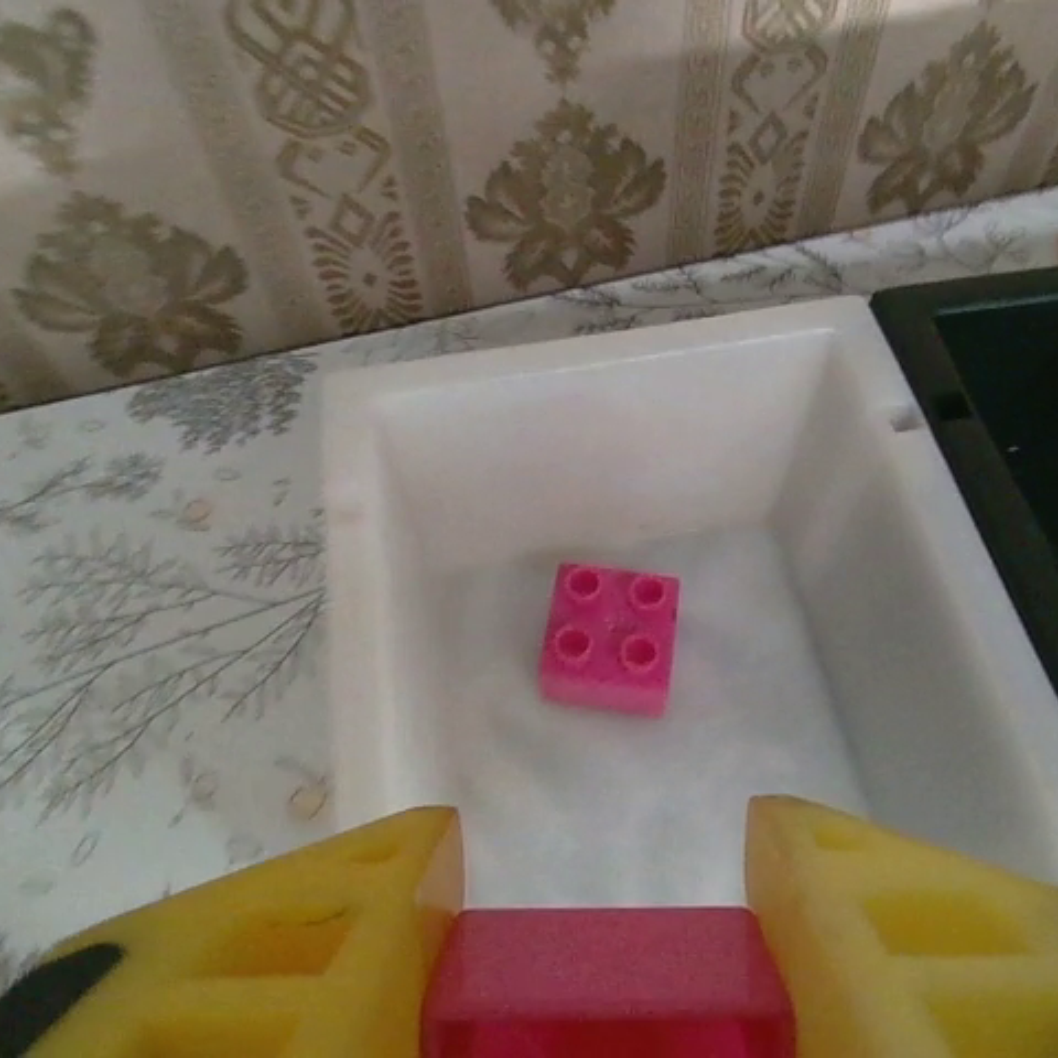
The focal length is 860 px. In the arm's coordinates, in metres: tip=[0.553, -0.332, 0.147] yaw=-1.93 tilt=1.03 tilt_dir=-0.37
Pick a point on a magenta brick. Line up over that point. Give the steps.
Magenta brick: at (609, 984)
Going straight down, the gripper lands at: (597, 967)
Offset right in the picture: about -0.001 m
Offset up in the picture: about -0.015 m
Picture right, in the arm's axes = (cos(yaw), sin(yaw)) = (cos(-1.93), sin(-1.93)) = (-0.352, -0.936)
Picture up, in the arm's axes = (-sin(yaw), cos(yaw)) = (0.936, -0.352)
Move = offset right * picture right + offset up * picture up = -0.001 * (-0.352, -0.936) + (-0.015) * (0.936, -0.352) = (-0.014, 0.006) m
Goal = tip + move = (0.553, -0.332) + (-0.014, 0.006) = (0.539, -0.326) m
Length of the move = sqrt((-0.014)^2 + 0.006^2) = 0.015 m
Already lined up (within 0.02 m)? 0.015 < 0.02, so yes
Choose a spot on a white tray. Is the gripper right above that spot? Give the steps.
White tray: at (375, 578)
Going straight down, the gripper lands at: (597, 967)
Offset right in the picture: about -0.042 m
Offset up in the picture: about 0.057 m
Picture right, in the arm's axes = (cos(yaw), sin(yaw)) = (cos(-1.93), sin(-1.93)) = (-0.352, -0.936)
Picture up, in the arm's axes = (-sin(yaw), cos(yaw)) = (0.936, -0.352)
Move = offset right * picture right + offset up * picture up = -0.042 * (-0.352, -0.936) + 0.057 * (0.936, -0.352) = (0.068, 0.019) m
Goal = tip + move = (0.553, -0.332) + (0.068, 0.019) = (0.621, -0.313) m
Length of the move = sqrt(0.068^2 + 0.019^2) = 0.071 m
Lined up (within 0.02 m)? 0.071 >= 0.02, so no
